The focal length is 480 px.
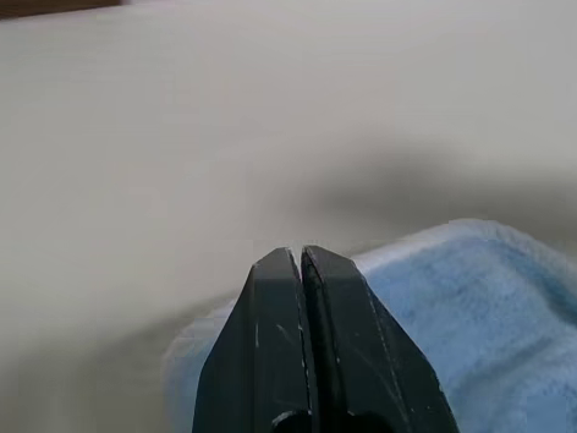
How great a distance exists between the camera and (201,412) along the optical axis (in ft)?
0.197

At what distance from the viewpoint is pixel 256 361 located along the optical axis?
63 mm

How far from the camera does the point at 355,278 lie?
7.9 centimetres

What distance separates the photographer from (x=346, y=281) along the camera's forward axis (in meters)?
0.078

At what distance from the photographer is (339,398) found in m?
0.060

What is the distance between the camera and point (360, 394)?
0.060 m

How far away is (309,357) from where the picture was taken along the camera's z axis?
0.068 metres

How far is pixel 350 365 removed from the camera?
6.3cm

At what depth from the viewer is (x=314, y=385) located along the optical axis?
0.065 m
